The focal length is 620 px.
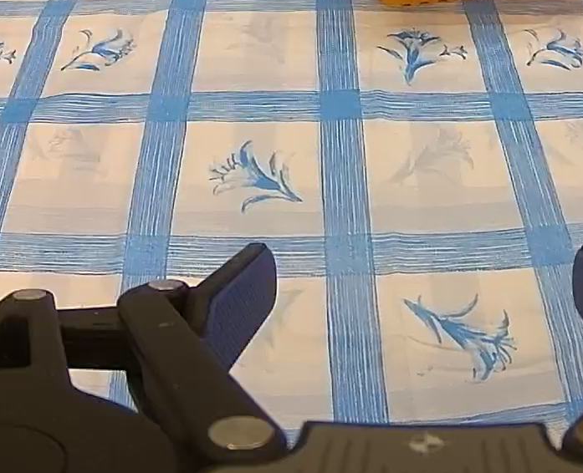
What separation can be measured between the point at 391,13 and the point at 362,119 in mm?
114

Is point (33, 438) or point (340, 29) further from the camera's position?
point (340, 29)

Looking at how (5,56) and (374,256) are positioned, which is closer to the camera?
(374,256)

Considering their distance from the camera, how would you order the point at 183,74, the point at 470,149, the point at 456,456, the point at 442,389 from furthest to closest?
the point at 183,74
the point at 470,149
the point at 442,389
the point at 456,456

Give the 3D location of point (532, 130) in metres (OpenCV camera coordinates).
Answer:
(0.164, -0.070, 0.399)

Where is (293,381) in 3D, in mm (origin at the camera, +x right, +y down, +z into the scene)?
(-1, 76, 324)

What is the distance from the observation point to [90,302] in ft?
1.141

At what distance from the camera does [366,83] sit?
42.5 cm

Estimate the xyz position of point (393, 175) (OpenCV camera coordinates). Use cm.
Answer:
(6.4, -3.8, 38.5)

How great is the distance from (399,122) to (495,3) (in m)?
0.160

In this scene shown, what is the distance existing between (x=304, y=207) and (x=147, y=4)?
0.233 metres

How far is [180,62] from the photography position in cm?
44.1

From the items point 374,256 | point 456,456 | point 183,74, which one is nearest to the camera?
point 456,456

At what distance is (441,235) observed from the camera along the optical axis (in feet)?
1.190

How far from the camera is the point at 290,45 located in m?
0.445

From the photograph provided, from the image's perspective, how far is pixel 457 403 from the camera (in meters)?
0.312

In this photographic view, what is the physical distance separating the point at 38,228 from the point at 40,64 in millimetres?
147

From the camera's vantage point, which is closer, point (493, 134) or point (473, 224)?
point (473, 224)

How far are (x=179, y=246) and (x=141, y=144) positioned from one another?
3.28 inches

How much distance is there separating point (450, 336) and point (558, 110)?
0.192m

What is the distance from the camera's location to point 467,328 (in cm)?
33.2

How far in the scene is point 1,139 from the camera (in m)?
0.410

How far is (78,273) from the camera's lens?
358 millimetres
